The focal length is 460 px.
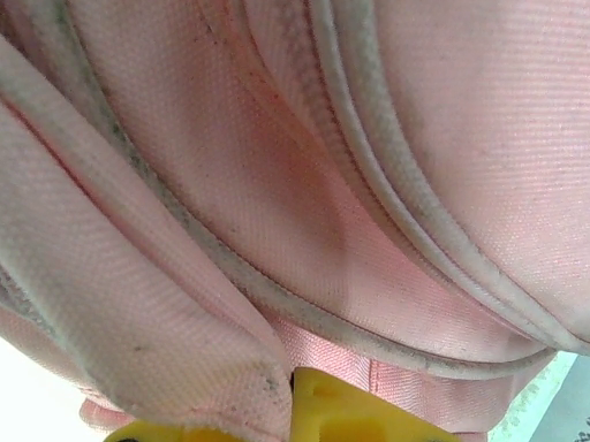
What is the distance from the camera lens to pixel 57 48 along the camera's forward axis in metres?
0.070

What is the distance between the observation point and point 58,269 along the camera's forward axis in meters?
0.061

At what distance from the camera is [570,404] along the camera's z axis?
690mm

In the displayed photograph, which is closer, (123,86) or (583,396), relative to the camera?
(123,86)

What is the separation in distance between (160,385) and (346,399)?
0.105ft

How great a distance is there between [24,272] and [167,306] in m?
0.020

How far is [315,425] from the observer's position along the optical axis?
0.070 metres

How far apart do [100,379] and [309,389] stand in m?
0.036

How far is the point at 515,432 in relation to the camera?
538 mm

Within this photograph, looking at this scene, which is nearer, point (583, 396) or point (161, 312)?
point (161, 312)

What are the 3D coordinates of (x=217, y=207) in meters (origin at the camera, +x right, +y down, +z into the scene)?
(-0.015, -0.003, 0.086)

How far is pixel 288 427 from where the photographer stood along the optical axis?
65mm

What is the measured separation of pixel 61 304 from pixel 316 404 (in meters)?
0.043

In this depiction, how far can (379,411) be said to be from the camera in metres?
0.073

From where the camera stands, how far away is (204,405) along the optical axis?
0.207 ft

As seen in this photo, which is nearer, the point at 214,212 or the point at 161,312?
the point at 161,312

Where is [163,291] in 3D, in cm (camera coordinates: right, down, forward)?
(-2.0, 1.1, 6.7)
